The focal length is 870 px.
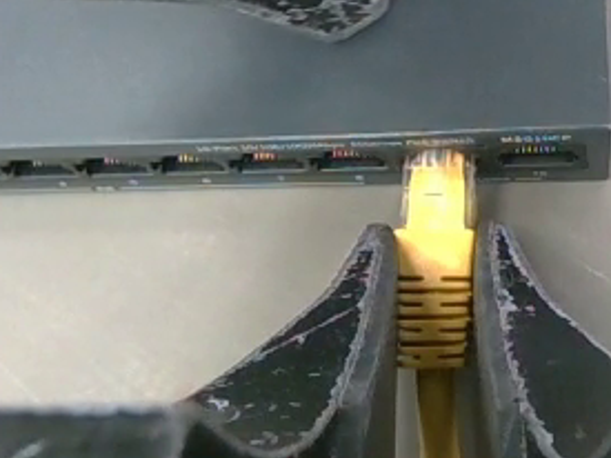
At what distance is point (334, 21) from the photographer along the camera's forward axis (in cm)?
13.7

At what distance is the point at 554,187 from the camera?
0.495 ft

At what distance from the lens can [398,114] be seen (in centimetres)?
13.7

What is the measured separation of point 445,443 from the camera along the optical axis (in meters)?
0.139

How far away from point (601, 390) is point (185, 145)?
0.289 feet

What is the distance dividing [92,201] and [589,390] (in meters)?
0.123

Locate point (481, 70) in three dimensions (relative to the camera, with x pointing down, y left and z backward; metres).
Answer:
(-0.025, -0.028, -0.135)

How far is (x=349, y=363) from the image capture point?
0.090 m

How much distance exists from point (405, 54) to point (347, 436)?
0.274 ft

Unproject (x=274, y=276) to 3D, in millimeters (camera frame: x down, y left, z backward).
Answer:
(8, 5, -164)

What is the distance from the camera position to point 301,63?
0.475 feet

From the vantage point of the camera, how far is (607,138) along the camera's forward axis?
0.427 feet

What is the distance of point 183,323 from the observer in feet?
0.547

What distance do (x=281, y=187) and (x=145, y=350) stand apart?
0.038 metres

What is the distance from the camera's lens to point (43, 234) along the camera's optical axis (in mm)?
182

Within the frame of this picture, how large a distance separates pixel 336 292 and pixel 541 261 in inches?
2.03

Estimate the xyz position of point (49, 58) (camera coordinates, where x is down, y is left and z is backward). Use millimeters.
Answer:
(-30, 44, -160)
